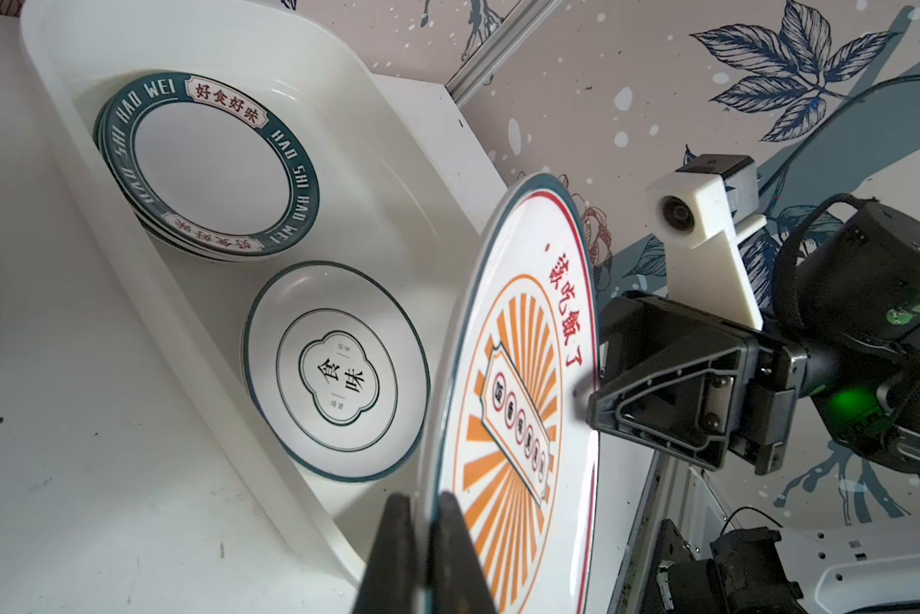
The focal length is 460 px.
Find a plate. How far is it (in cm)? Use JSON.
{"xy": [337, 375], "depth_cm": 39.5}
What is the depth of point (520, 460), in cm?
16.3
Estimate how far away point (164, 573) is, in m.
0.263
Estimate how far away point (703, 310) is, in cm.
25.6
